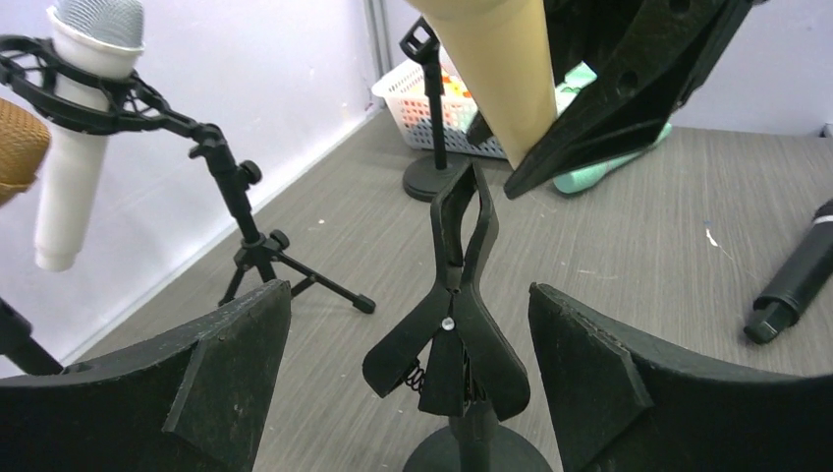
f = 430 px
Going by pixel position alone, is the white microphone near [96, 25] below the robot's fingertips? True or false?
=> False.
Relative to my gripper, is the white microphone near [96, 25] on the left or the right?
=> For alignment with the white microphone near [96, 25], the direction of travel is left.
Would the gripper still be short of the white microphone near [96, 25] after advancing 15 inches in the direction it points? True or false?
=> False
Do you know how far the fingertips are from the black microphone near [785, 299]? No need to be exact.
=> Measured from the fingertips, the black microphone near [785, 299] is 14 inches away.
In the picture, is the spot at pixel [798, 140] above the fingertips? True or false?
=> True.
